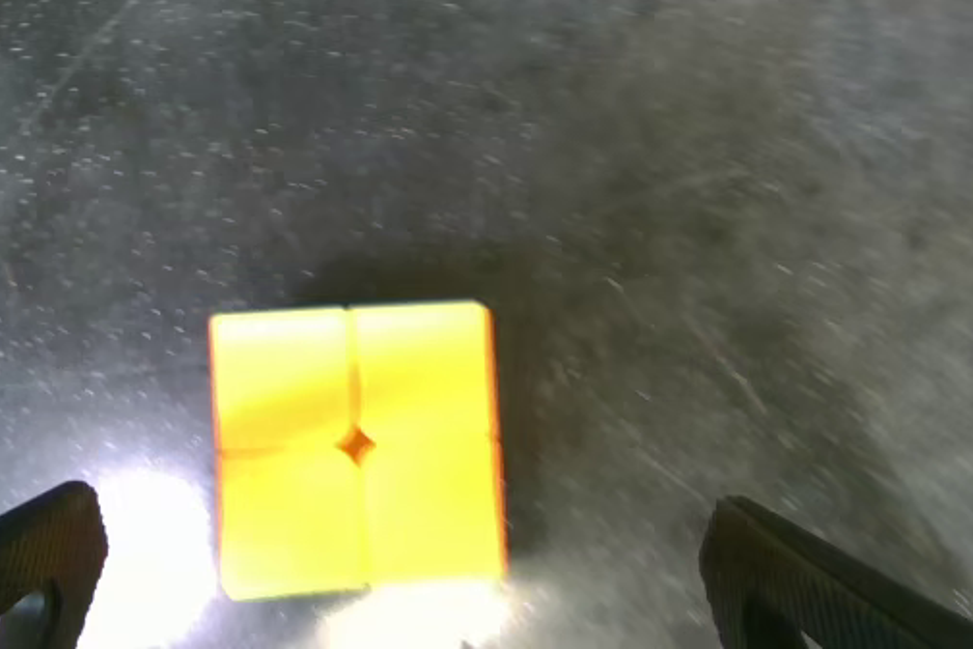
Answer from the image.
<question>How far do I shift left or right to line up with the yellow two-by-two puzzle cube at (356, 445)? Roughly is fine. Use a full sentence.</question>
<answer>I need to move sideways to line up with the yellow two-by-two puzzle cube at (356, 445), and the move is 1 centimetre to the left.</answer>
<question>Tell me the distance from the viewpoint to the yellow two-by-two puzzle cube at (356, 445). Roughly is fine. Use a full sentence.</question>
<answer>In camera coordinates, the yellow two-by-two puzzle cube at (356, 445) has a depth of 11 centimetres.</answer>
